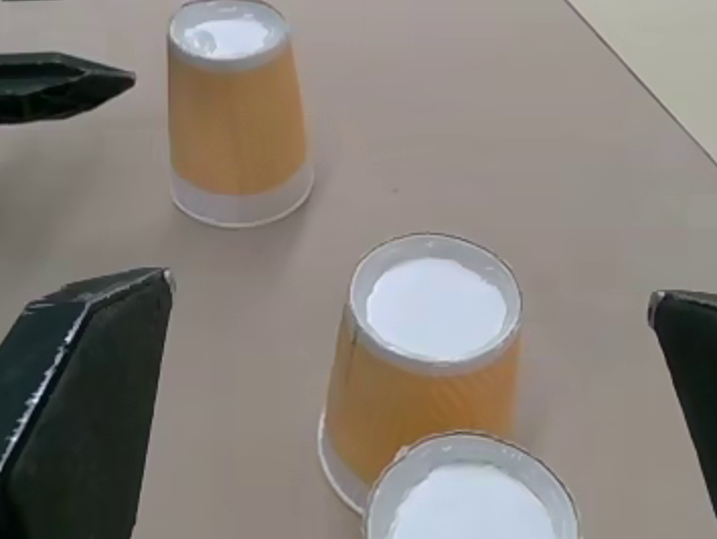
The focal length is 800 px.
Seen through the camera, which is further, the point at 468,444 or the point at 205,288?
the point at 205,288

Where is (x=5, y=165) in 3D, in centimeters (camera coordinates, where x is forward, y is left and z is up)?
(40.3, 18.0, 5.3)

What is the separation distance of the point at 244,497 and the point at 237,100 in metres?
0.16

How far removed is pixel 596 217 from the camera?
39.6cm

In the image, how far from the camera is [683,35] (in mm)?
521

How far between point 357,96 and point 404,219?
0.339 ft

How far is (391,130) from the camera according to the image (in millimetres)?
436

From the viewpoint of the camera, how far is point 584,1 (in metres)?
0.55

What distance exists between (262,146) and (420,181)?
0.316 feet

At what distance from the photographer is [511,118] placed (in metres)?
0.45

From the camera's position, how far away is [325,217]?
15.27 inches

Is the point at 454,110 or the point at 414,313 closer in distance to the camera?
the point at 414,313

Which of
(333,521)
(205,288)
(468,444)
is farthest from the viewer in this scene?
(205,288)

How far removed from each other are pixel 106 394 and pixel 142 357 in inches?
0.52

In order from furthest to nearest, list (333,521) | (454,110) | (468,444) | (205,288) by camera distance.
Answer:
(454,110) → (205,288) → (333,521) → (468,444)

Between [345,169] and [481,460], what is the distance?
0.24 m

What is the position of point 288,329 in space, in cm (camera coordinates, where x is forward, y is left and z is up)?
(34.2, 3.0, -2.5)

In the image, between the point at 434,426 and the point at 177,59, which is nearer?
the point at 434,426

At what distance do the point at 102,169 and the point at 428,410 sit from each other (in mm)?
246

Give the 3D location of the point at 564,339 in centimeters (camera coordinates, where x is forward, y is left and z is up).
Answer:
(34.2, -8.7, -2.9)

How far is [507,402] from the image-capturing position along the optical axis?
0.25 m

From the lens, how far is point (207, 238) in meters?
0.38

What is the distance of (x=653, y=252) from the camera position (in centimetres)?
38.0
